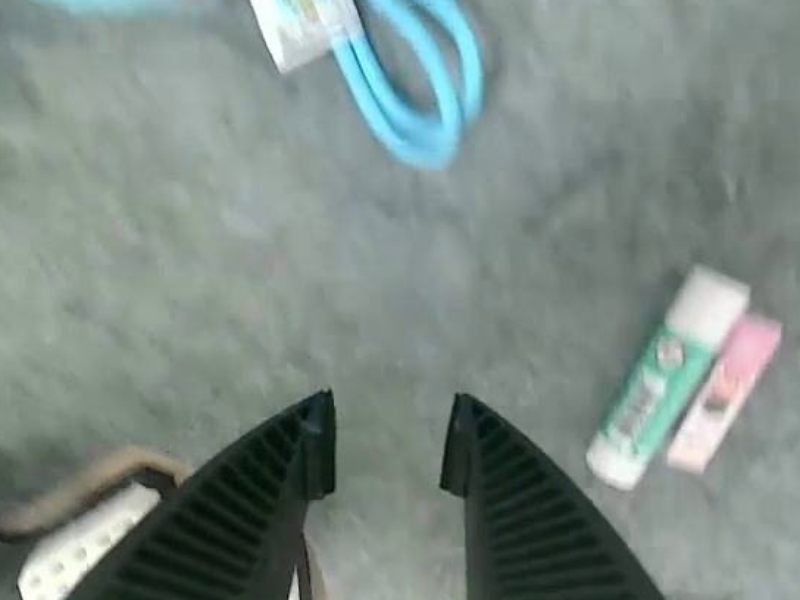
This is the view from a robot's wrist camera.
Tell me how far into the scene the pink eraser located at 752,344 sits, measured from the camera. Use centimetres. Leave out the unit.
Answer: 22.6
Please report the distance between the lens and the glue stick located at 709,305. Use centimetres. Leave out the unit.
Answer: 22.1
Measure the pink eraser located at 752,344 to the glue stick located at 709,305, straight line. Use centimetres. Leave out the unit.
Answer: 2.2
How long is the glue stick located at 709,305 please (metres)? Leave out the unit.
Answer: 0.083
